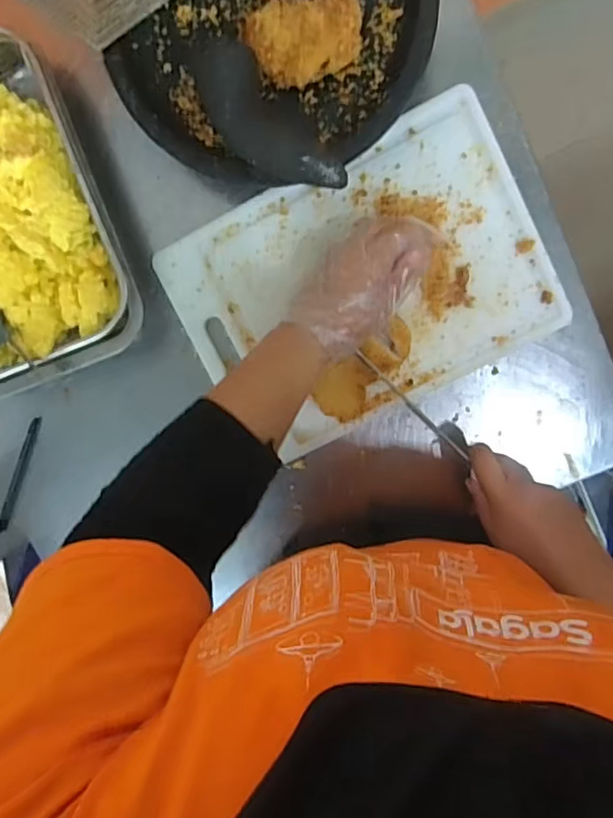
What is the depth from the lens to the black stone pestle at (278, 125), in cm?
48.9
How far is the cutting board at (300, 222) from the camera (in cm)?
56.1
